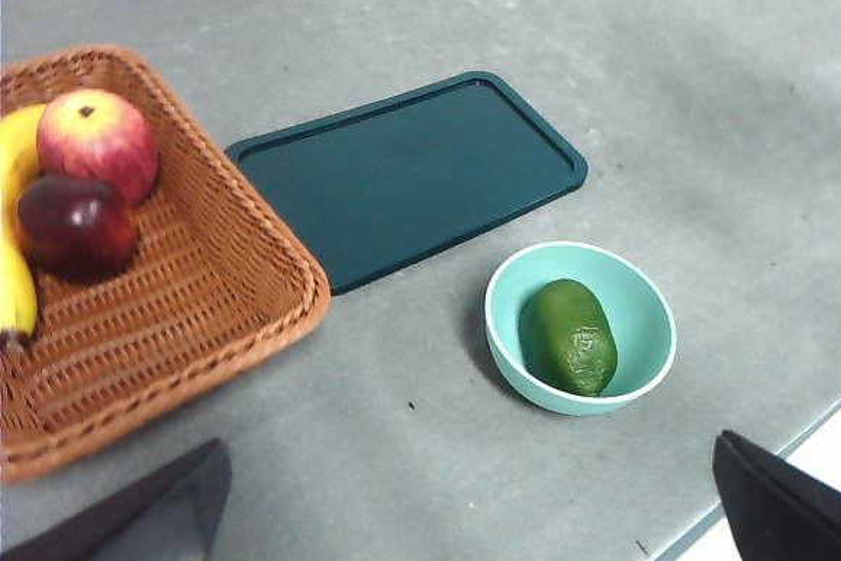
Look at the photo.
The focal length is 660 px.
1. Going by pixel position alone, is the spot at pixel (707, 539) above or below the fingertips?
Below
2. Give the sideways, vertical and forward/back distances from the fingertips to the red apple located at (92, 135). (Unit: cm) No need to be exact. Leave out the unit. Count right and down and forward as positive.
-23, -2, 31
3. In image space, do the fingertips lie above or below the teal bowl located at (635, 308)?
Below
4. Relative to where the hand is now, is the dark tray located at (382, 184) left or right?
left
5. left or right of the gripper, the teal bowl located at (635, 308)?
right
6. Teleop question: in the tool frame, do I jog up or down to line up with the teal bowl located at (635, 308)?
down
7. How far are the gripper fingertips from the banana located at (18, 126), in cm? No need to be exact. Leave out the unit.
45
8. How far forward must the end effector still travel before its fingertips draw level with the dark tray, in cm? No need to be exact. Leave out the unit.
41
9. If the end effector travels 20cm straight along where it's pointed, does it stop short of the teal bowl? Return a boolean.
True
